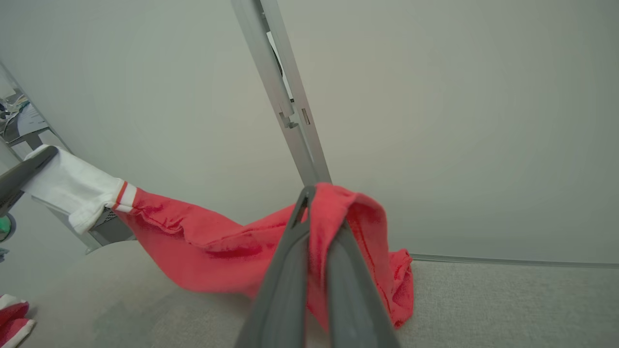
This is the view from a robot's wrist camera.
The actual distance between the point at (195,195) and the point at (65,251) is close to 56.2cm.
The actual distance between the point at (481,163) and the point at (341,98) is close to 28.1cm.
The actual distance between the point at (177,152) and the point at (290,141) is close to 34.0cm.
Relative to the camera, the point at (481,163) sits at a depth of 42.9cm.
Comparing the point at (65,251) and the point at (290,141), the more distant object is the point at (65,251).
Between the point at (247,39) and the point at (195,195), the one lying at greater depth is the point at (195,195).
